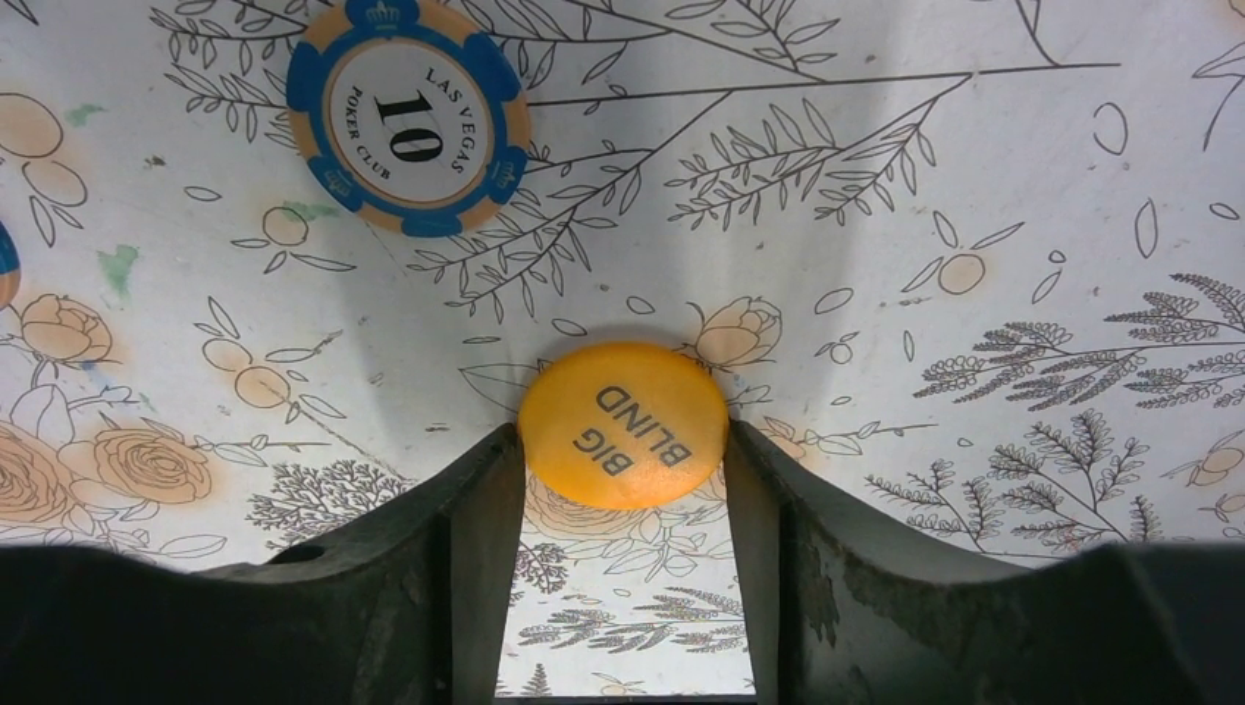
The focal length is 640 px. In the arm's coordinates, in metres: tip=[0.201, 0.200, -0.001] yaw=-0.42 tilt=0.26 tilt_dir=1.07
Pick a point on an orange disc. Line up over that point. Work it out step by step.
Orange disc: at (624, 422)
Where the gripper would land: (625, 437)
Gap right in the picture ~ 0.000 m
Gap up in the picture ~ 0.009 m
Picture right, in the arm's axes = (cos(yaw), sin(yaw)) = (cos(-0.42), sin(-0.42)) = (0.913, -0.408)
Picture up, in the arm's axes = (-sin(yaw), cos(yaw)) = (0.408, 0.913)
Move = gap right * picture right + gap up * picture up = 0.000 * (0.913, -0.408) + 0.009 * (0.408, 0.913) = (0.004, 0.008) m
New position = tip + move = (0.201, 0.200) + (0.004, 0.008) = (0.205, 0.208) m
Distance to move = sqrt(0.004**2 + 0.008**2) = 0.009 m
Lined up before moving (within 0.02 m)? 0.009 < 0.02, so yes
